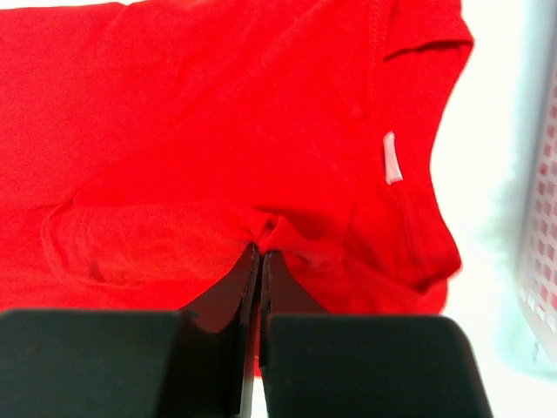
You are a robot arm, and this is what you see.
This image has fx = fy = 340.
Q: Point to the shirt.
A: (174, 131)
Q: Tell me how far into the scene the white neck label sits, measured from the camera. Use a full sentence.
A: The white neck label sits 0.199 meters from the camera.
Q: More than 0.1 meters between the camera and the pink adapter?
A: I'd need a view that shows the pink adapter, and this one doesn't.
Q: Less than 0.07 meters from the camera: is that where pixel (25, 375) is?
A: yes
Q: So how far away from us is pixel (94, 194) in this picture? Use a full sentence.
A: From where the picture was taken, pixel (94, 194) is about 0.224 meters away.
